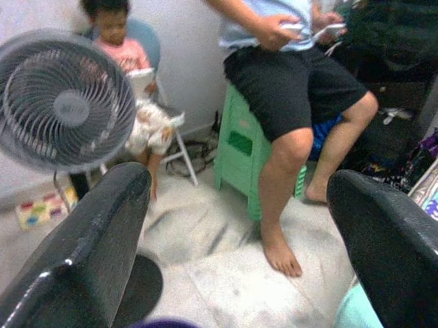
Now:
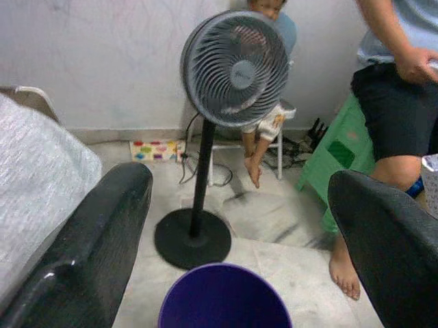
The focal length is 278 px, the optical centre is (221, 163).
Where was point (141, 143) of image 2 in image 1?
[31, 204]
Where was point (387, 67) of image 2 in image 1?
[248, 51]
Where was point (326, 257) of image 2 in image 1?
[261, 247]
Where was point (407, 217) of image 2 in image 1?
on the gripper
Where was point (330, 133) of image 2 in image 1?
[224, 126]
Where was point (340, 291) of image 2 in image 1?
[283, 276]
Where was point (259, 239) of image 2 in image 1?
[191, 258]
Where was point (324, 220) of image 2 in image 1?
[249, 210]
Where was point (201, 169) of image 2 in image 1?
hidden
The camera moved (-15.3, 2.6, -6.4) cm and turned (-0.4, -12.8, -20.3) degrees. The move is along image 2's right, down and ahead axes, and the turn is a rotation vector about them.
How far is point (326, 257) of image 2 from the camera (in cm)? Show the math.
Same point in image 1: (261, 247)
Lens distortion: small
With the camera's turn undone = (261, 247) rotated by (0.4, 12.8, 20.3) degrees = (292, 269)
Parallax in x = 292 - 326 = -34 px
Pixels from centre = 292 - 221 = 71 px
Depth = (focal length * move right - pixels from centre * move ahead) / parallax = (278 * (-15.3) - 71 * (-6.4)) / (-34) = (-4253.4 - (-454.4)) / (-34) = -3799 / (-34) = 111.7 cm
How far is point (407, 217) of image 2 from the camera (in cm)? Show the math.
Same point in image 1: it moves with the camera, so can't triangulate
Depth by eye ~ 6.6 cm
